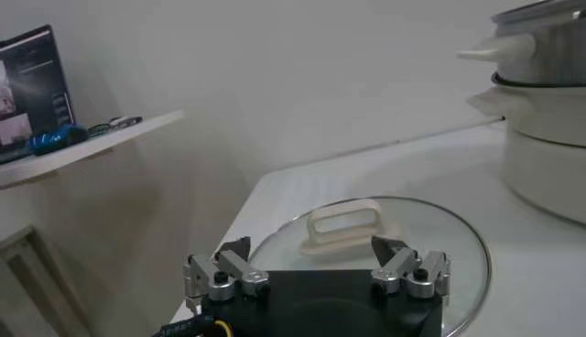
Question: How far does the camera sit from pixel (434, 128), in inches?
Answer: Close to 26.7 inches.

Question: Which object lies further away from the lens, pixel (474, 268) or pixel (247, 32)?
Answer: Pixel (247, 32) is further.

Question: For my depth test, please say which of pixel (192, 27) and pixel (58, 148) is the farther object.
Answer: Pixel (192, 27), I'd say.

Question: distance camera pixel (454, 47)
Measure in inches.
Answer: That's 24.1 inches.

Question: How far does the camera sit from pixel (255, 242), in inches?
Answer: It's 18.0 inches away.

